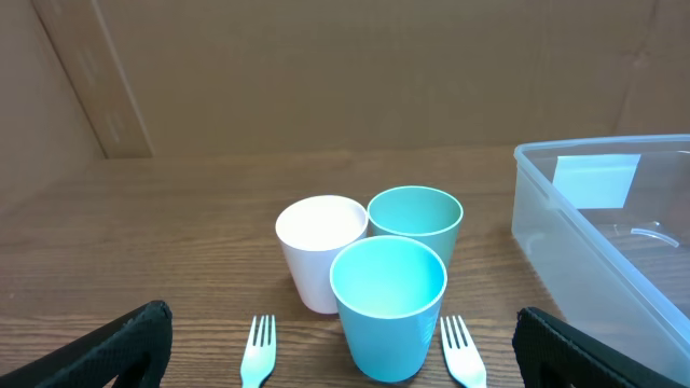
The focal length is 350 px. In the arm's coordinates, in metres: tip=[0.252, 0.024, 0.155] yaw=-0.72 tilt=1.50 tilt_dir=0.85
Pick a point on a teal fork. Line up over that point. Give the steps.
Teal fork: pixel (260, 351)
Spot straight below the gripper: below the picture
Error right in the picture ≈ -0.076 m
Error up in the picture ≈ 0.111 m
Picture right, in the arm's axes = (cos(yaw), sin(yaw)) = (cos(-0.72), sin(-0.72)) = (0.752, -0.659)
Picture up, in the arm's axes = (-sin(yaw), cos(yaw)) = (0.659, 0.752)
Move = error right × picture right + error up × picture up = -0.076 × (0.752, -0.659) + 0.111 × (0.659, 0.752) = (0.016, 0.134) m
New position = tip + move = (0.252, 0.024) + (0.016, 0.134) = (0.268, 0.158) m
Length of the move = √(0.016² + 0.134²) = 0.135 m
Lined up already (within 0.02 m)? 0.135 ≥ 0.02, so no
